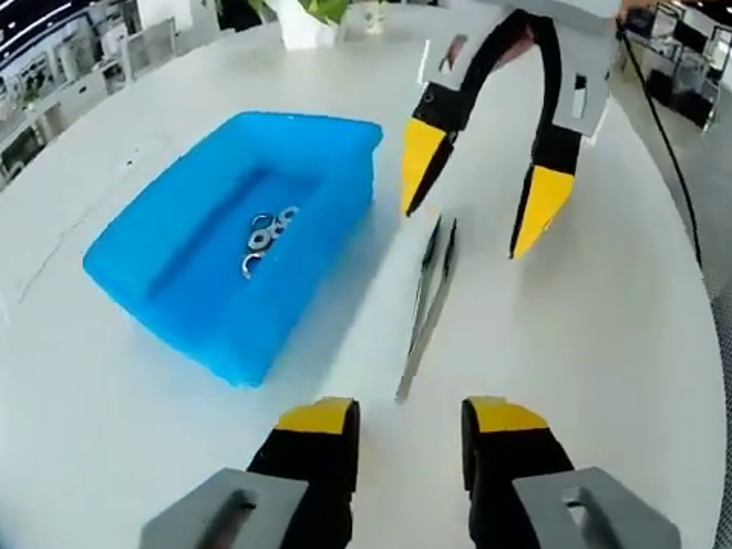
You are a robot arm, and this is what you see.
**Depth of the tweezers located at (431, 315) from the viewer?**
6.5 inches.

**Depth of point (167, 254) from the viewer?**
7.4 inches.

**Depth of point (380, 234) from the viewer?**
7.9 inches.

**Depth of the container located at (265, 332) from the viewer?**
5.3 inches.

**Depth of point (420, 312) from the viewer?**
6.5 inches.

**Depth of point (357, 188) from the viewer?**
7.4 inches.

